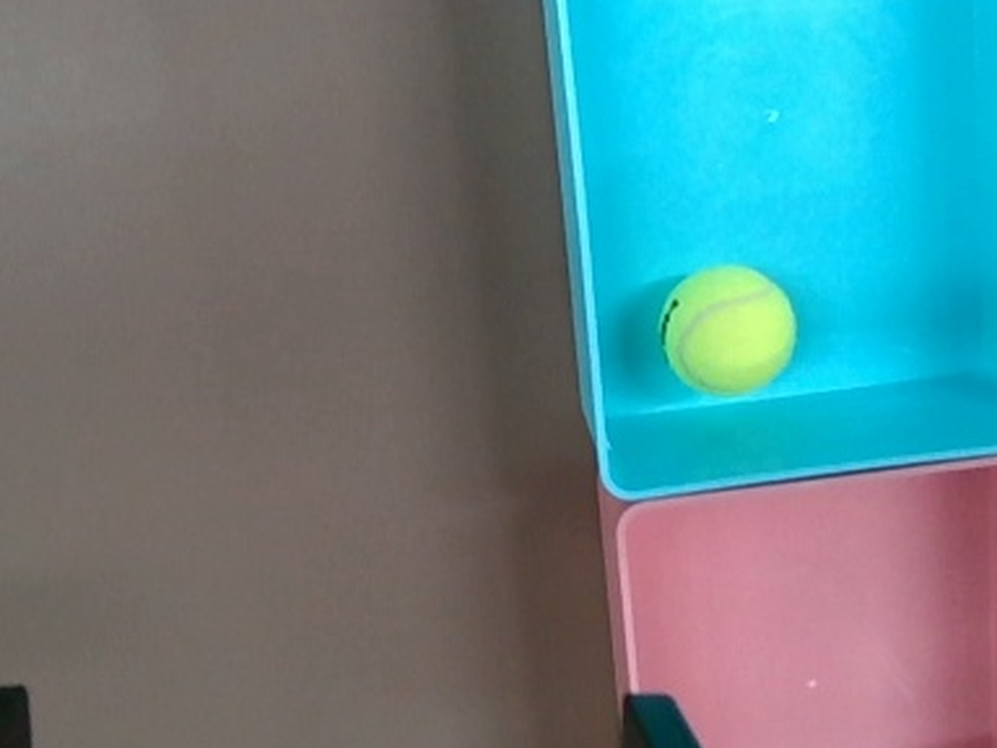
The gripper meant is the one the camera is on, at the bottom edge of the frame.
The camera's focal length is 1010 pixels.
Operator: Distance and direction, both horizontal and vertical, from the gripper's aim to the small fuzzy yellow-green tennis ball, in inches? Answer in a sentence.
Robot: The in-plane displacement between the gripper axis and the small fuzzy yellow-green tennis ball amounts to 6.6 in right and 1.4 in up.
Operator: would 6 in of forward travel leave the gripper short of the small fuzzy yellow-green tennis ball
(Y/N)
Robot: Y.
